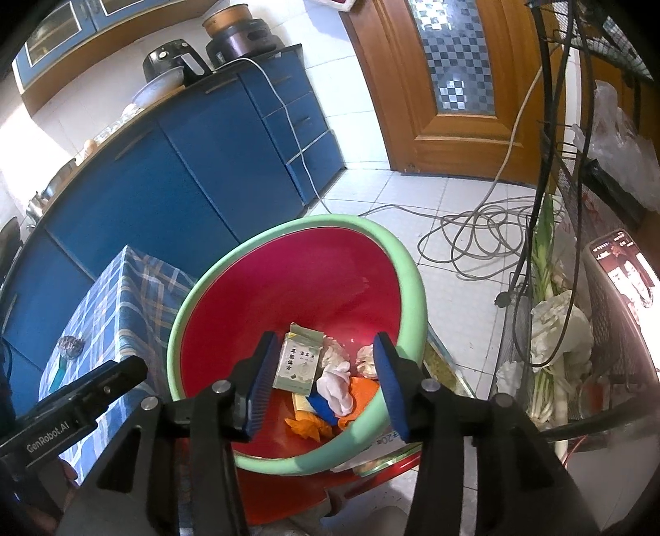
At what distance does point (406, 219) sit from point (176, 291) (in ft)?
2.828

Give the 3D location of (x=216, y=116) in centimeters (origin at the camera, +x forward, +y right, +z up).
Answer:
(71.5, -39.2, 55.3)

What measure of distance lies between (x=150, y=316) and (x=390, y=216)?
943mm

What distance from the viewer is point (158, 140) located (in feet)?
1.899

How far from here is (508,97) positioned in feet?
1.978

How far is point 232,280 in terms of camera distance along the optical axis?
0.291m

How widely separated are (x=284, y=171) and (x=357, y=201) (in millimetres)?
370

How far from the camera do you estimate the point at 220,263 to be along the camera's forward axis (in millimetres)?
279

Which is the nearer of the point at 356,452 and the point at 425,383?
the point at 425,383

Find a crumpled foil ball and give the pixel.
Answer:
(70, 346)

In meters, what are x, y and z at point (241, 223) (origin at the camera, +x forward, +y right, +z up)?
(0.938, -0.335, 0.192)

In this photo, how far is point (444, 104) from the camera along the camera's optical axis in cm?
78.6

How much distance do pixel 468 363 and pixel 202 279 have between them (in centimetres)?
64.5

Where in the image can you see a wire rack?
[578, 289]

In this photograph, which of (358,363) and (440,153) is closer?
(358,363)

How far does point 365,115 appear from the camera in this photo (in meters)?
1.063

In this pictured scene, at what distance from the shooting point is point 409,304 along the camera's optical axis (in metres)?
0.151

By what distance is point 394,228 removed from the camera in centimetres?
98.0
